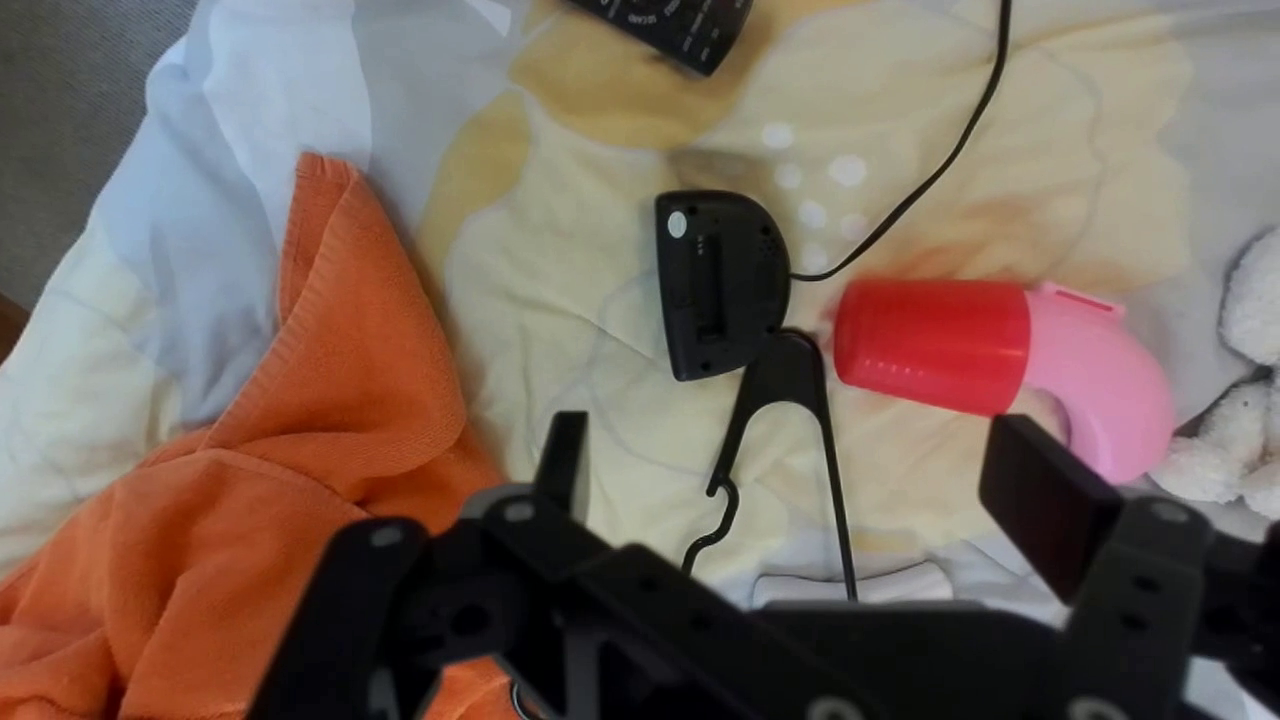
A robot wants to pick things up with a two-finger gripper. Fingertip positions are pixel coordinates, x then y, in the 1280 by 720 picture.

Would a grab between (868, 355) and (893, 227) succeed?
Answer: No

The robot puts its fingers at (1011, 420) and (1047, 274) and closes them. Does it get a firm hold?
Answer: No

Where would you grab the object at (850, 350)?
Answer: [[913, 413], [941, 267]]

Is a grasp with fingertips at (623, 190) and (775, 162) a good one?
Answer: No

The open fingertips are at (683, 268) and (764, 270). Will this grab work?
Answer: No

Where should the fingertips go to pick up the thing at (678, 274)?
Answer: [[642, 285], [805, 265]]

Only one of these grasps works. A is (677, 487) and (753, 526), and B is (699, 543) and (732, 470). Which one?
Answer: A

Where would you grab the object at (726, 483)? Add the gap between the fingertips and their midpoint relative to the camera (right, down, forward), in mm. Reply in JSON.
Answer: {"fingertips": [[672, 477], [771, 501]], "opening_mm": 64, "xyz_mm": [48, 78, 453]}

